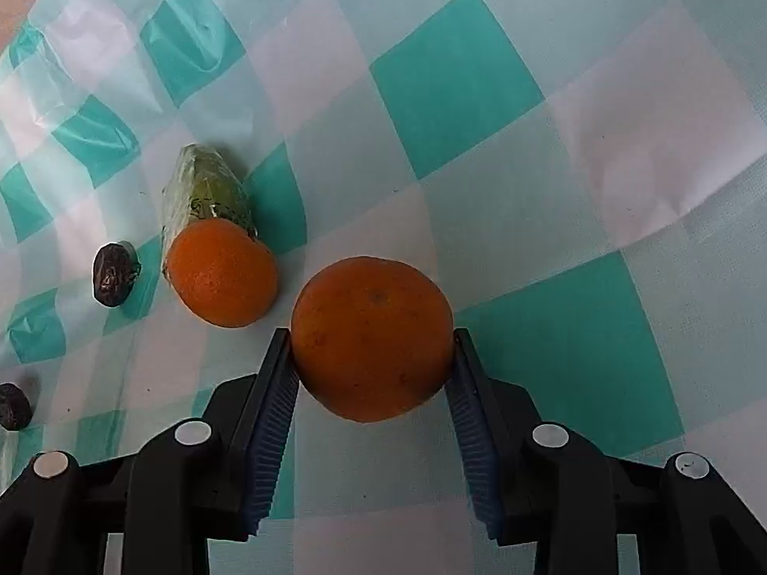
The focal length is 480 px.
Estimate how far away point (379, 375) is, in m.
0.10
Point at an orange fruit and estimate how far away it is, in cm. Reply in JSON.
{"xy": [373, 326], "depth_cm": 10.3}
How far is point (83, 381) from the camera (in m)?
0.25
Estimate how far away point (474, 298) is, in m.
0.14
